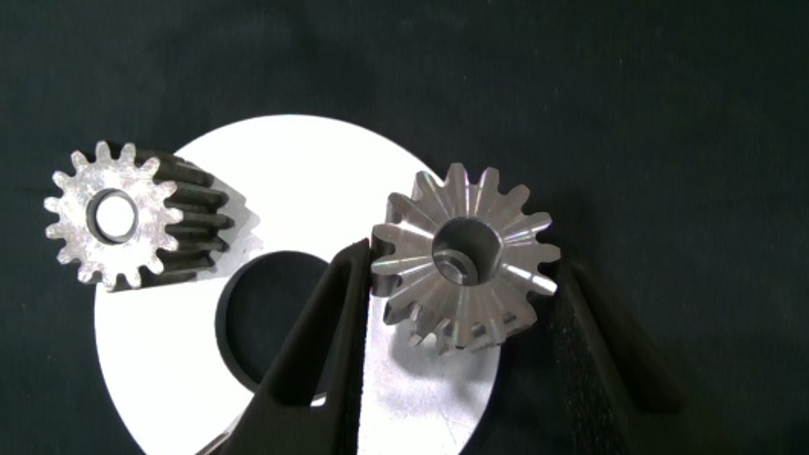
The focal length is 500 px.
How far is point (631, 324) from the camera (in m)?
0.095
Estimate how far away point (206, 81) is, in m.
0.170
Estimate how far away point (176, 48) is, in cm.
17.0
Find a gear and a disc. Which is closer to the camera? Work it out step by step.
Gear: pixel (440, 264), depth ≈ 12.1 cm
Disc: pixel (309, 173), depth ≈ 15.9 cm
Comparison: 12.1 < 15.9
Closer to the camera: gear
